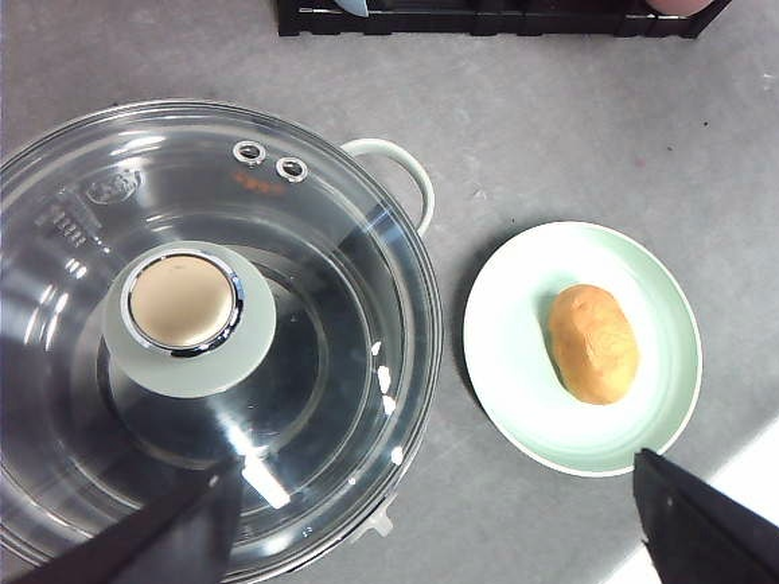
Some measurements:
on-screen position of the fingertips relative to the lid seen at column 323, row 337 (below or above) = below
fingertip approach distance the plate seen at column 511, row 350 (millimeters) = 350
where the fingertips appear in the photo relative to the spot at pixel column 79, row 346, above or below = below
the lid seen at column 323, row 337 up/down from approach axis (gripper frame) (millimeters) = 84 down
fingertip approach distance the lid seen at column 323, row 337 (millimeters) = 284
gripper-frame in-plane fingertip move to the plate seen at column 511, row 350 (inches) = 2 to the right, 5 down
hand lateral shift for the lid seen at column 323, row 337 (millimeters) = 81 to the left
